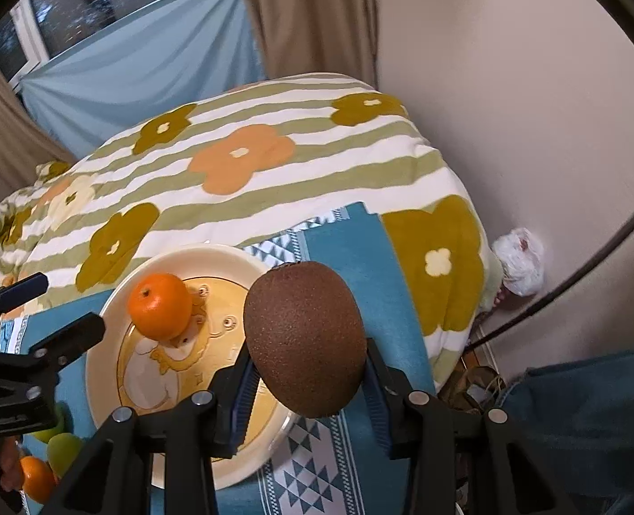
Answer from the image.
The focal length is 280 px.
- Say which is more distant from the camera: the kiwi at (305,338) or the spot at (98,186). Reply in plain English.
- The spot at (98,186) is further away.
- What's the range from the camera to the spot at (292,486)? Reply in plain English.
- Maybe 5.6 in.
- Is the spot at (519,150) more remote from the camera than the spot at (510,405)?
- Yes.
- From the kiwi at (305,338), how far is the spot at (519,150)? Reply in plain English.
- About 27.6 in apart.
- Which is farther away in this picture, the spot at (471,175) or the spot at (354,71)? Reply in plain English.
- the spot at (354,71)
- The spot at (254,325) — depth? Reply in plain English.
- I'd say 3.8 in.
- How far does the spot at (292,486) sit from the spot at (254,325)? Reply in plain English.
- 5.6 in
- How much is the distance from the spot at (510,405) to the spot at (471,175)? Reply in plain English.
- They're about 25.3 in apart.
